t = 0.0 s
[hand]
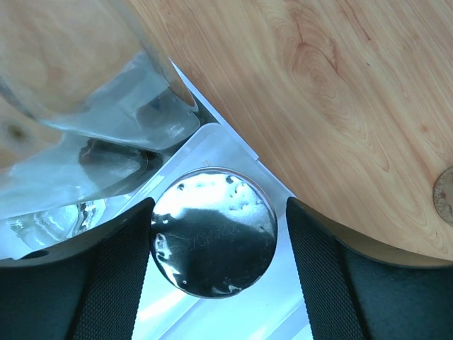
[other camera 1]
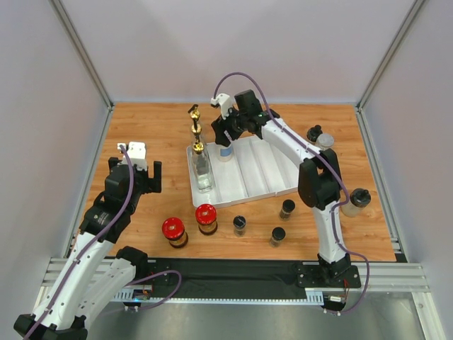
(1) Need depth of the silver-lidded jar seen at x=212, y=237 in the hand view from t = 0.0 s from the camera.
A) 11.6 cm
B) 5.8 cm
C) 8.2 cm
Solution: A
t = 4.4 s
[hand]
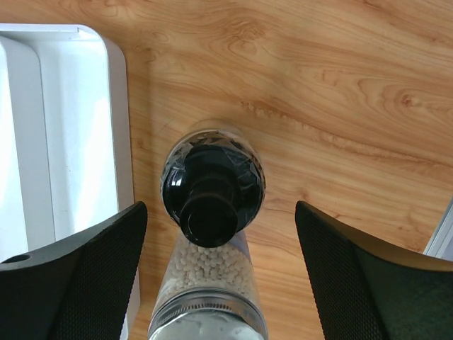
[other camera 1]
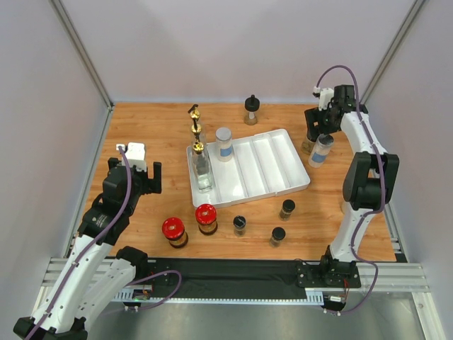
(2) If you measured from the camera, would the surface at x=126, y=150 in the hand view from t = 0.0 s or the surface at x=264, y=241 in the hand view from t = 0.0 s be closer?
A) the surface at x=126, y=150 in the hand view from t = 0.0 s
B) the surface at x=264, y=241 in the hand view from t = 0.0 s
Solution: B
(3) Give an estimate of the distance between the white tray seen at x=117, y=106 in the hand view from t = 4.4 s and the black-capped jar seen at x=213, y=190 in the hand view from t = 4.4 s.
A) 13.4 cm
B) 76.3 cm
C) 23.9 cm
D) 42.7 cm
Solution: A
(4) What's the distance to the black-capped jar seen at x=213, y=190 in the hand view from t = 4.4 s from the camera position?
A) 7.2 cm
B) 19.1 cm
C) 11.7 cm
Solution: C
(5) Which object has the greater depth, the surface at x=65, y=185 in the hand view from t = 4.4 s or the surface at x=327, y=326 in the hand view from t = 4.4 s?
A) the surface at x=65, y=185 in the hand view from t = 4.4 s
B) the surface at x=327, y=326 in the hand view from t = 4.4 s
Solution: A
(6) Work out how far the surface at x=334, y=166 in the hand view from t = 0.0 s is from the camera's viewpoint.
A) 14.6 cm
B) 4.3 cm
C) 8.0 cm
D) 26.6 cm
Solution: D
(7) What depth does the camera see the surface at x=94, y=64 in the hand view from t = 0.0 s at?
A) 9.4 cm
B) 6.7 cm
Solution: A
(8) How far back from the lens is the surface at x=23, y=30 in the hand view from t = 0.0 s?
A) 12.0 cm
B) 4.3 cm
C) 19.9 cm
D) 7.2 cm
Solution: D
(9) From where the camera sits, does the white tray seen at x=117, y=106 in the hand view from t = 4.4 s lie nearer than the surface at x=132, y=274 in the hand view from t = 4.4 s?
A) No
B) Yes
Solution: A
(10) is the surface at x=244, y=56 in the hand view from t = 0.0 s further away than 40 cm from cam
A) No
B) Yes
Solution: A
